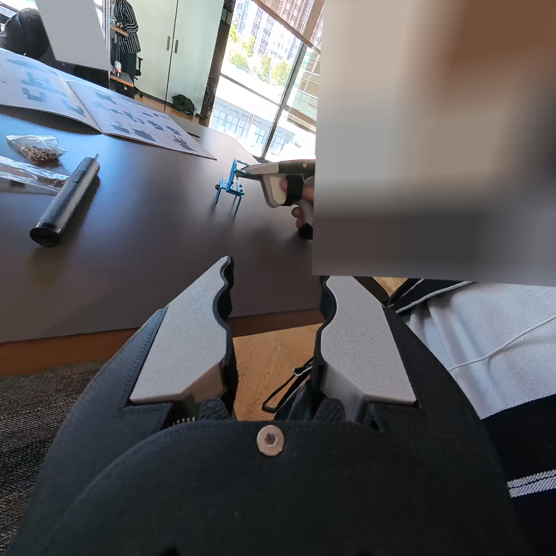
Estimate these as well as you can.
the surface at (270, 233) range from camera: 34.8 centimeters
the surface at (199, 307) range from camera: 9.3 centimeters
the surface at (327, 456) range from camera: 4.8 centimeters
